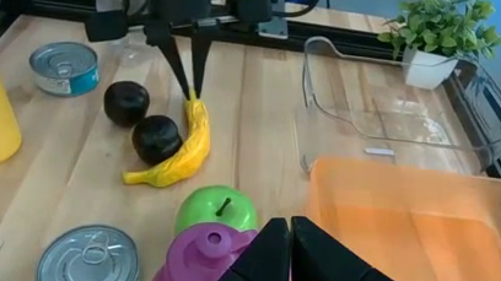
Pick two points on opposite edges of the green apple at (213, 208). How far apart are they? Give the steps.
Actual size ≈ 6.9 cm
Edges: (178, 210), (253, 206)
Apparent size = √((253 − 178)² + (210 − 206)²) = 75 px
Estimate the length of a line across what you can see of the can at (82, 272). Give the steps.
Actual size ≈ 8.4 cm
Edges: (37, 272), (139, 272)
Apparent size = 139 − 37 = 102 px
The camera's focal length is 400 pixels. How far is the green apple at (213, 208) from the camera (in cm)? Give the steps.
Depth = focal length × actual size ÷ apparent size = 400 × 6.9 ÷ 75 = 36.8 cm
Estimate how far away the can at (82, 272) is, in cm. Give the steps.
Depth = focal length × actual size ÷ apparent size = 400 × 8.4 ÷ 102 = 32.9 cm
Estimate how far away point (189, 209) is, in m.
0.364
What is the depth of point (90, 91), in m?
0.550
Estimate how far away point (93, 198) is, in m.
0.434
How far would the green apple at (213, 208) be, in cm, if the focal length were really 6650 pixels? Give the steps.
Depth = focal length × actual size ÷ apparent size = 6650 × 6.9 ÷ 75 = 611.8 cm
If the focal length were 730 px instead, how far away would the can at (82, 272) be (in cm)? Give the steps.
Depth = focal length × actual size ÷ apparent size = 730 × 8.4 ÷ 102 = 60.1 cm
